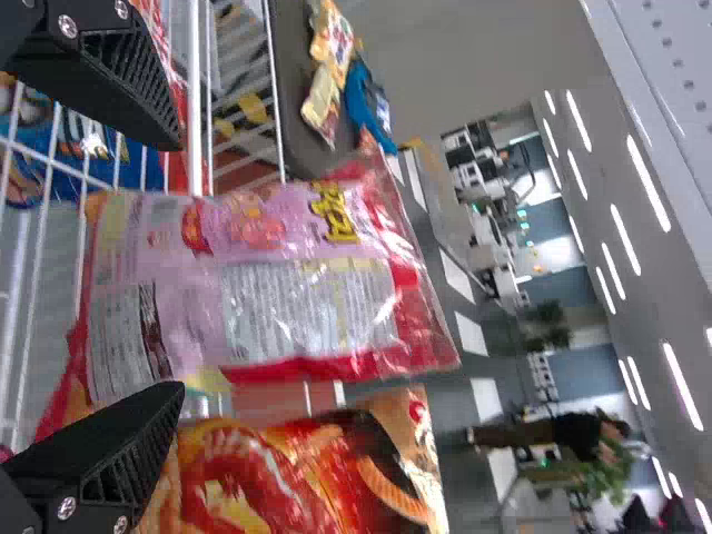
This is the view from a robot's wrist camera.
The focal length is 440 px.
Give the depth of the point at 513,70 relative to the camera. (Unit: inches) 79.0 inches.
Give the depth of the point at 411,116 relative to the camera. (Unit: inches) 86.2 inches.
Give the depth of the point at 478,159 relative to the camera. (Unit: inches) 323.3 inches.
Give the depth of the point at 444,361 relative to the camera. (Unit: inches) 10.4 inches.
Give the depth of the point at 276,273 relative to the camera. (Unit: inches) 10.1 inches.
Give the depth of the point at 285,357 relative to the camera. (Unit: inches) 9.8 inches.
